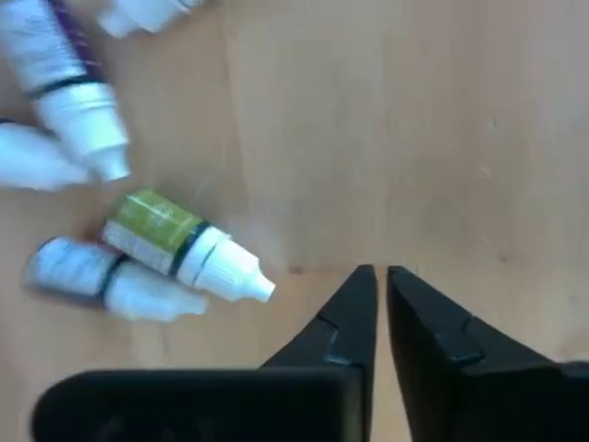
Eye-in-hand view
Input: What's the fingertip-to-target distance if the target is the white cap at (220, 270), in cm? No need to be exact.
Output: It's 5 centimetres.
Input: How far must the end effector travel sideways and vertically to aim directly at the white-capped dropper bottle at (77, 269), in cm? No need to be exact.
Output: The offset is 9 centimetres to the left and 0 centimetres up.
